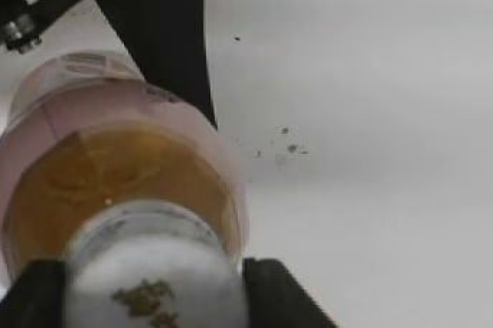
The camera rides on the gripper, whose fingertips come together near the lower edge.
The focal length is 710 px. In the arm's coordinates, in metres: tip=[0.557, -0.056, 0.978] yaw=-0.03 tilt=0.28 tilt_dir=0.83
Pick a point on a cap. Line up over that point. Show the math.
Cap: at (156, 325)
Spot straight below the gripper: (156, 316)
Gap right in the image ≈ -0.004 m
Gap up in the image ≈ 0.008 m
Image right, in the arm's axes = (cos(yaw), sin(yaw)) = (cos(-0.03), sin(-0.03)) = (1.000, -0.030)
Image up, in the arm's axes = (-sin(yaw), cos(yaw)) = (0.030, 1.000)
Move = gap right × image right + gap up × image up = -0.004 × (1.000, -0.030) + 0.008 × (0.030, 1.000) = (-0.004, 0.008) m
Target = tip + move = (0.557, -0.056) + (-0.004, 0.008) = (0.553, -0.048) m
Length of the move = √((-0.004)² + 0.008²) = 0.009 m
Lined up before the move (within 0.02 m)? 0.009 < 0.02, so yes
